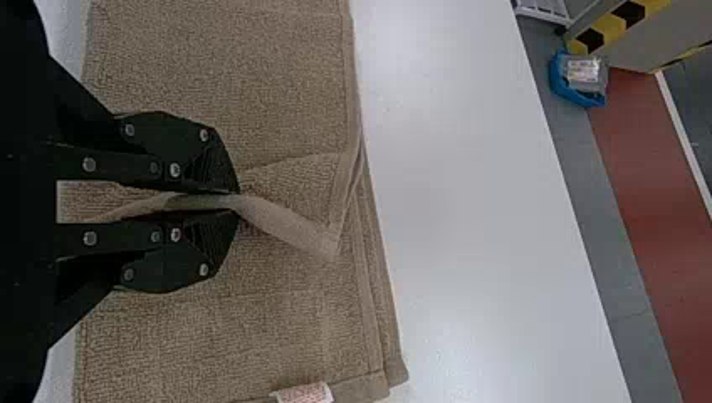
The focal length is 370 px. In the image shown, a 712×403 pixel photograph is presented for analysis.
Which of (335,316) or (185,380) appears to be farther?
(335,316)

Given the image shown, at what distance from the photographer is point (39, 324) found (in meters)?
0.09

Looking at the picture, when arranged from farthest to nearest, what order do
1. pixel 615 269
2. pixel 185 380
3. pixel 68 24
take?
1. pixel 615 269
2. pixel 68 24
3. pixel 185 380

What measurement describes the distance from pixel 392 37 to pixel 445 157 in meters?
0.12

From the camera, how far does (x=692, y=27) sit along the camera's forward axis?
6.049 ft

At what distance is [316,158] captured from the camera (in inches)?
9.89

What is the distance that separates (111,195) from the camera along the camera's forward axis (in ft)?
0.65

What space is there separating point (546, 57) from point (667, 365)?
153.6 cm

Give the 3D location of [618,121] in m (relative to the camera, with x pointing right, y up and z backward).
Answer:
(1.420, 0.432, -1.993)

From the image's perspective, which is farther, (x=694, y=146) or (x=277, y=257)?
(x=694, y=146)

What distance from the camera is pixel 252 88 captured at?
25.2 cm

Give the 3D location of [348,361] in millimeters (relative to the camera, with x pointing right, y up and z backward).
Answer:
(-8, -101, -227)

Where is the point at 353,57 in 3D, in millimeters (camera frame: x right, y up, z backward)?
(-6, 111, -285)

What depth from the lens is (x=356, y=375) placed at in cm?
22.7

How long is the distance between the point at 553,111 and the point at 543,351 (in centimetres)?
175.4

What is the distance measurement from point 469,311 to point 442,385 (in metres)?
0.06

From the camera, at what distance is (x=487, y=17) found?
393 mm

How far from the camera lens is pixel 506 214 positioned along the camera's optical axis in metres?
0.32

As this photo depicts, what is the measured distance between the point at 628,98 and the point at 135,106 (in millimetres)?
2599

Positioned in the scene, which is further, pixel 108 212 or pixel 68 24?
pixel 68 24

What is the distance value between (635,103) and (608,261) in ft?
3.59

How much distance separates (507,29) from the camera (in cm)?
40.2

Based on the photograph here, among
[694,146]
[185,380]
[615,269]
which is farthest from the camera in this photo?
[694,146]
